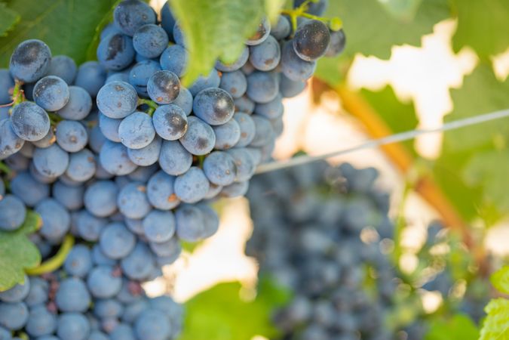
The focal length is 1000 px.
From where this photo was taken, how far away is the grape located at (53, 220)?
~34 centimetres
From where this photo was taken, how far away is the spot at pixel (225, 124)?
~32 centimetres
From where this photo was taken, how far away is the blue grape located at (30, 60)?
~31 centimetres
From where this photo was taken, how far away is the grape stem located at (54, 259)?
~34 centimetres
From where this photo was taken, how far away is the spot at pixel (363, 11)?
~41 centimetres
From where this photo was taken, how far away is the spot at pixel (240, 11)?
~26 centimetres
